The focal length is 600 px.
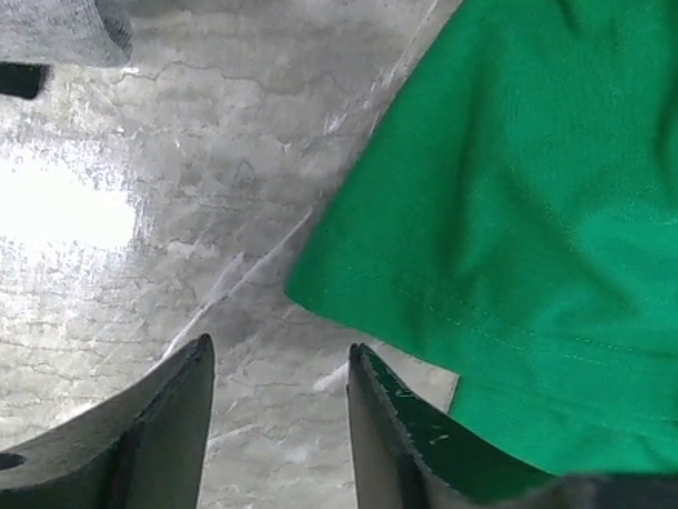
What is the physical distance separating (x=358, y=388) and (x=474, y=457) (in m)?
0.041

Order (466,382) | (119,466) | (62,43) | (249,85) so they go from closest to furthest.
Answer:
(119,466), (62,43), (249,85), (466,382)

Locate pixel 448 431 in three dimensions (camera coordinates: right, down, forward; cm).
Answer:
(1.6, 2.7, 9.1)

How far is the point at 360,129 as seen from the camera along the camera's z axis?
0.155 m

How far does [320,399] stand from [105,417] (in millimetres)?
101

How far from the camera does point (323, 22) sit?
0.143m

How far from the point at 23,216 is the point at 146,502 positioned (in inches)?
3.71

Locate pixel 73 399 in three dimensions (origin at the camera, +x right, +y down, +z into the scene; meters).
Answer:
(-0.078, 0.042, 0.170)

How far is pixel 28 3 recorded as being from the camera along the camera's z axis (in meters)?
0.088

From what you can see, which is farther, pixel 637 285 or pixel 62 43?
pixel 637 285

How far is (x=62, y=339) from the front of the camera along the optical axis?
16.2 centimetres

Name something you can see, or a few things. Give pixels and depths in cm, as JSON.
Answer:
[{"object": "green sleeve", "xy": [583, 188], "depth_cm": 14.8}]

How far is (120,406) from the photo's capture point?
0.314ft

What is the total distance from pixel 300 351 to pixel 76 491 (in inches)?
4.73

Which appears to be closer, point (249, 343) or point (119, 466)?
point (119, 466)

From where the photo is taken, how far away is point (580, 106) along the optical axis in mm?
148

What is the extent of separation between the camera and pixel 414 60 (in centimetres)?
15.1

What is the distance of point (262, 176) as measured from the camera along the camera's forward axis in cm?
15.5
